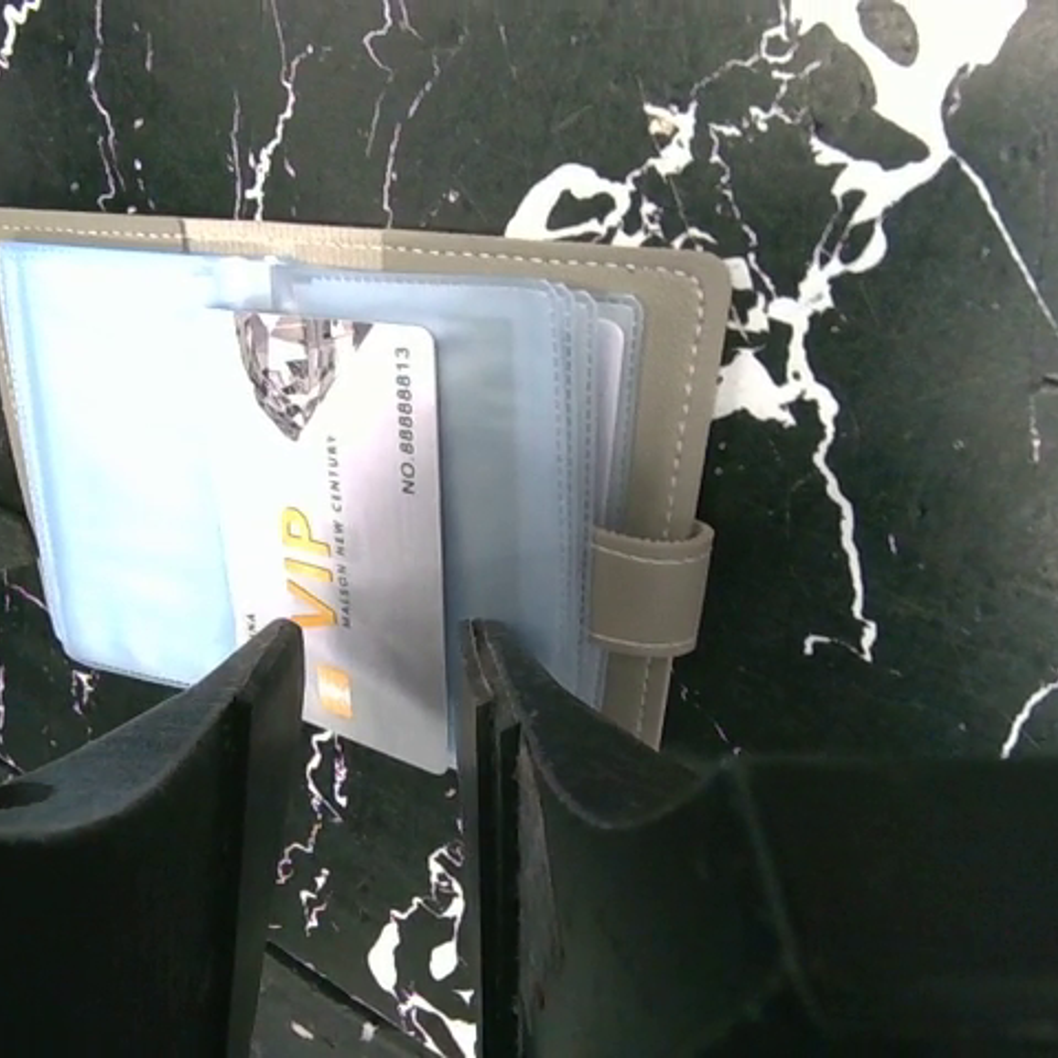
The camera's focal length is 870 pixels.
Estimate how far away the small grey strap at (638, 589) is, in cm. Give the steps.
Actual span ~ 1.8 cm
Edges: (591, 589), (704, 589)
Apparent span = 704 - 591 = 113 px
Depth = focal length * actual span / apparent span = 870 * 1.8 / 113 = 13.9 cm
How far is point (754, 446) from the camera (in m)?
0.134
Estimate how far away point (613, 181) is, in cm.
13.0
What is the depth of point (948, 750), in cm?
13.6
